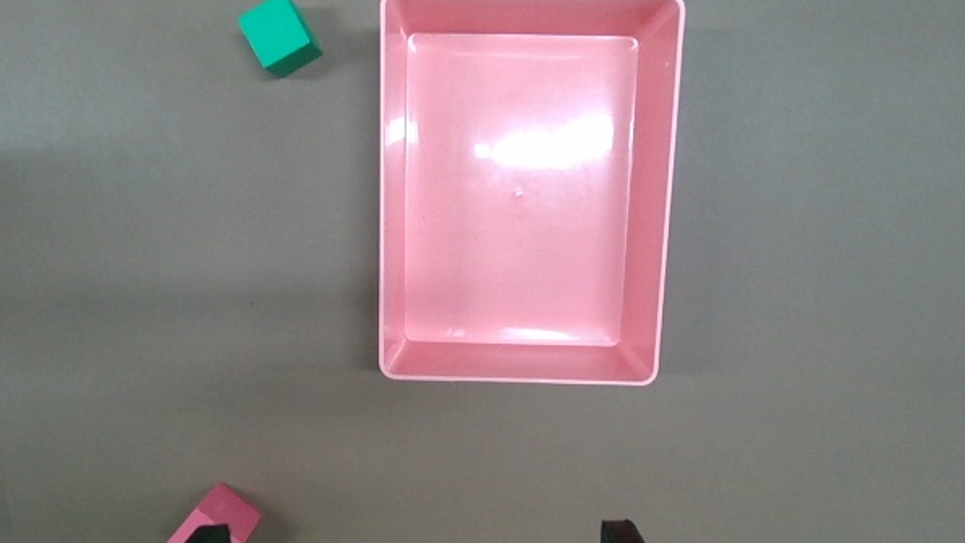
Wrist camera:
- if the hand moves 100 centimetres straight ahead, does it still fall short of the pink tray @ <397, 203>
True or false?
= false
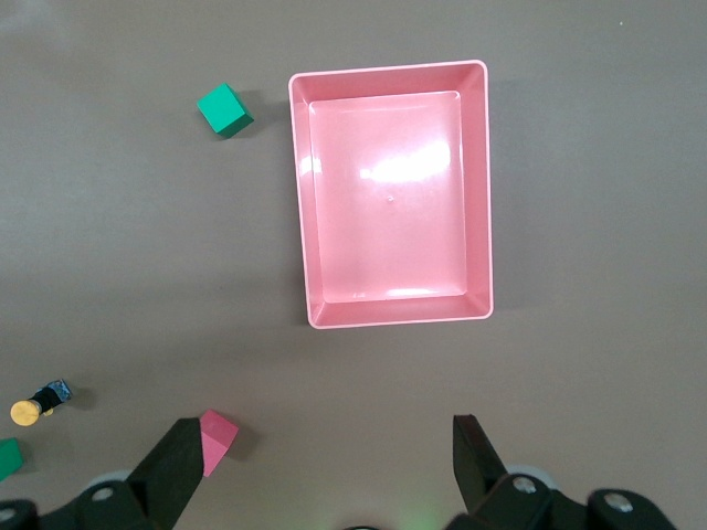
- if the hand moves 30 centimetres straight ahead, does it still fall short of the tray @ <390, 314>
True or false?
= true
